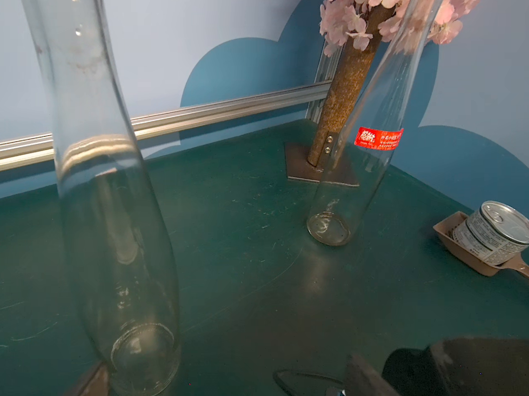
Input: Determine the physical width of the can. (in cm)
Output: Around 9.5 centimetres.
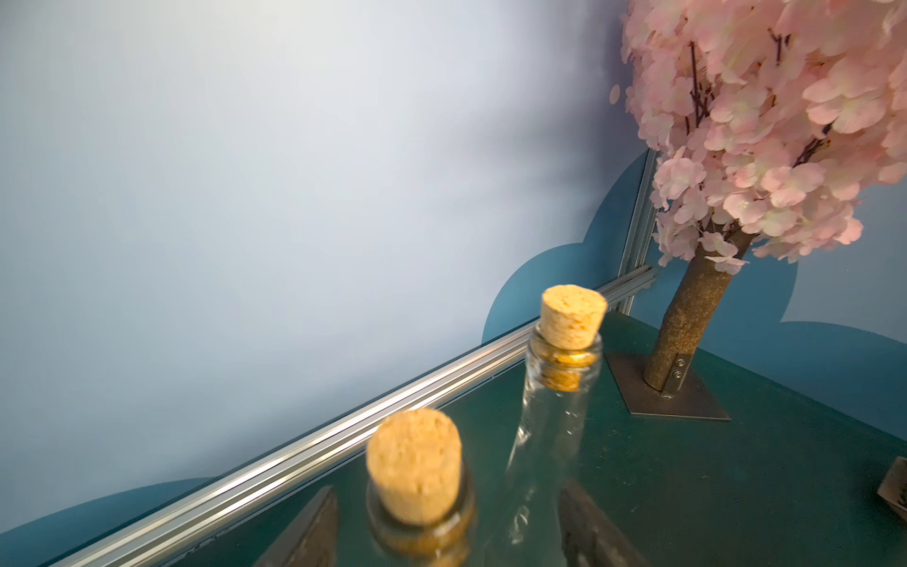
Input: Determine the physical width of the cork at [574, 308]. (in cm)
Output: Around 2.2 centimetres.
